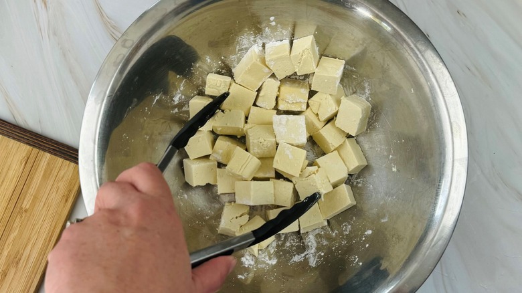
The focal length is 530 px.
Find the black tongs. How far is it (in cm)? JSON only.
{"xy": [244, 237], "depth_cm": 37.2}
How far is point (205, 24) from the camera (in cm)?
42.4
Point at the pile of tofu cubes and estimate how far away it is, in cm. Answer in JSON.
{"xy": [280, 138], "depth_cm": 45.7}
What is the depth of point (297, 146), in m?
0.463
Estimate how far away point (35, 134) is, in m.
0.492
